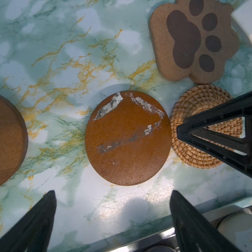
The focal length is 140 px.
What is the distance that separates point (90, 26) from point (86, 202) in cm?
20.5

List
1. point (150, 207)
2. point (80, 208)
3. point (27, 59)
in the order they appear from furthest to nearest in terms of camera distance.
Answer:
point (150, 207) → point (80, 208) → point (27, 59)

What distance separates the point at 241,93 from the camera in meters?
0.218

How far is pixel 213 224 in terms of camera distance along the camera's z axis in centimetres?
22.5

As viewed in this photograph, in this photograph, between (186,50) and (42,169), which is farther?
(186,50)

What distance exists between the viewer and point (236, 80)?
8.44 inches

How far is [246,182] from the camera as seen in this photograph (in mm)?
236

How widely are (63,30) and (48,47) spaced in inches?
1.01

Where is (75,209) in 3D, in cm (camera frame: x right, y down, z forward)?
(-6.5, 9.8, 17.9)

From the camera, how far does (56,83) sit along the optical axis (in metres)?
0.158

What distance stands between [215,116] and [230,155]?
0.034m

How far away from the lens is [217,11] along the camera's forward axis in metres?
0.192

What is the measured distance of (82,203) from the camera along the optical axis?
18.1cm

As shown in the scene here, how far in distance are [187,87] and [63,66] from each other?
0.162m

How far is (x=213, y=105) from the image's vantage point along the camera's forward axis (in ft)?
0.652

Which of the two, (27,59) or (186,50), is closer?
(27,59)

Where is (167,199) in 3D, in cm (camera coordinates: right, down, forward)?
(5.6, 9.4, 20.8)

